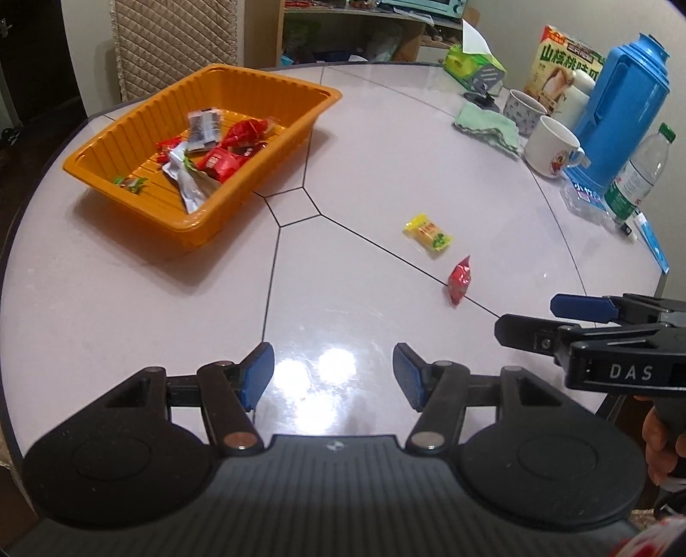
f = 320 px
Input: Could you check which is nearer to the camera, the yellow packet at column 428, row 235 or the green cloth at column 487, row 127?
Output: Looks like the yellow packet.
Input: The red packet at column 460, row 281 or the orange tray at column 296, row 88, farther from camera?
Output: I'd go with the orange tray.
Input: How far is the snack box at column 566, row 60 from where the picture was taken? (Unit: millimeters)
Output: It's roughly 447 millimeters from the lens.
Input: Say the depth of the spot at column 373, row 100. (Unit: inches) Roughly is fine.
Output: It's 19 inches away.
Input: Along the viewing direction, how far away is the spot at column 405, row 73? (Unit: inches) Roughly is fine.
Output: Around 23 inches.
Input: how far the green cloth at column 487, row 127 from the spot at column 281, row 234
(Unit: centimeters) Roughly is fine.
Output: Roughly 40 centimeters in a straight line.
